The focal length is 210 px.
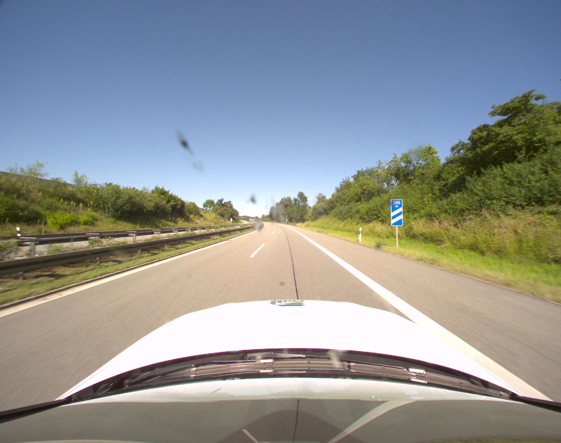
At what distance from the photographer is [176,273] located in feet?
21.5

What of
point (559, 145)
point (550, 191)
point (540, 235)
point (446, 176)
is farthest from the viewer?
point (446, 176)

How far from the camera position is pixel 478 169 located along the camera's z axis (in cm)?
1382

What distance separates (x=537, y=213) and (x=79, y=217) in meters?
37.9

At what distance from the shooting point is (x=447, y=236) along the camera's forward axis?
37.4 feet

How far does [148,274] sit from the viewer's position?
21.2 feet

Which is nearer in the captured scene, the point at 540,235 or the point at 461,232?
the point at 540,235

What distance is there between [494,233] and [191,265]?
1239cm

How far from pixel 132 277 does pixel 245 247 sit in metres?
6.85

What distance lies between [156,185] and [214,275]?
48.4 metres

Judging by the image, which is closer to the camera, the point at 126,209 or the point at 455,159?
the point at 455,159

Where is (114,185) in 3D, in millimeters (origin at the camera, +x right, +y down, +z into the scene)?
(-24272, -4857, 29991)

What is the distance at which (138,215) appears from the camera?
3621 cm

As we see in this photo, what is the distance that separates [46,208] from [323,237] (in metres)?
28.5

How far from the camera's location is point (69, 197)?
2759 cm

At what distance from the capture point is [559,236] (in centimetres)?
678

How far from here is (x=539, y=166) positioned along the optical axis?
9.68 m

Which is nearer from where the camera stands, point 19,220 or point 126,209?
point 19,220

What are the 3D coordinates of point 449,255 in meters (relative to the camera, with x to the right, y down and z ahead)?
(7.65, 1.59, 9.74)

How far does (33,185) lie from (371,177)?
4429 centimetres

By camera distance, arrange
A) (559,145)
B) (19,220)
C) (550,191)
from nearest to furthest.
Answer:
(550,191)
(559,145)
(19,220)

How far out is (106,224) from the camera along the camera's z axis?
27526 mm

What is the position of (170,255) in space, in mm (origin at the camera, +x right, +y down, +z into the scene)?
(-5328, 1637, 9825)
